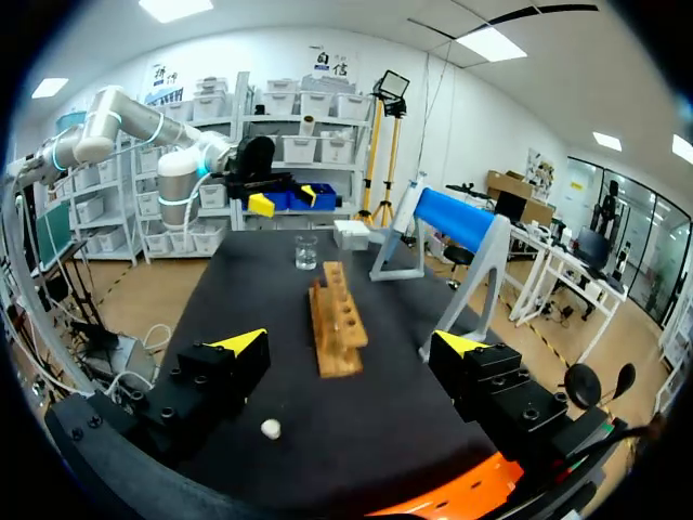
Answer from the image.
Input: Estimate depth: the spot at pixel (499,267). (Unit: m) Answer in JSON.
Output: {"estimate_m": 0.3}
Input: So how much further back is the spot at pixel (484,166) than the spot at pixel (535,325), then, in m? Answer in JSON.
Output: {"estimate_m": 1.3}
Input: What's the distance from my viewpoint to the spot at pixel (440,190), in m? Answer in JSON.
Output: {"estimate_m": 2.8}
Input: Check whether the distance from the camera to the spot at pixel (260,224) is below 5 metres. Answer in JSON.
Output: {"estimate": true}
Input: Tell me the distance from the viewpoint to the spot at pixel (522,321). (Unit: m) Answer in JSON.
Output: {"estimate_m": 1.5}
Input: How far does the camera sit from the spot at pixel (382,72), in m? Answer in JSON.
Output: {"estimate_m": 2.0}
